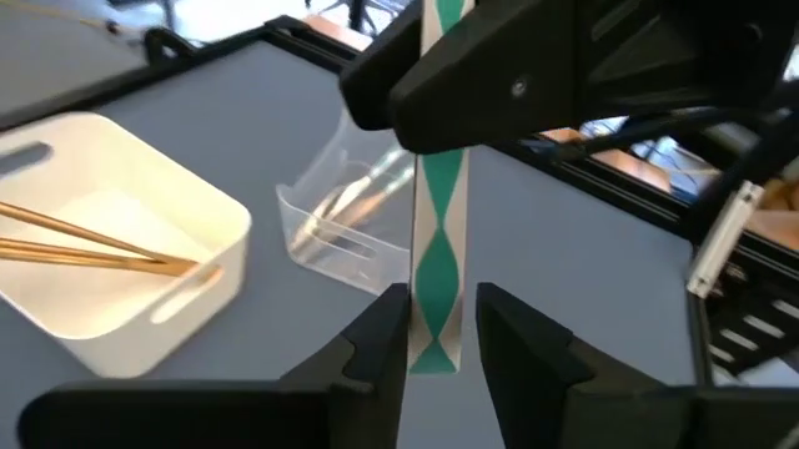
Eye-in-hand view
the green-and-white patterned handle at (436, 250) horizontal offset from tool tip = left: 0.2 centimetres
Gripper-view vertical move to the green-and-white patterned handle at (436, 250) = up
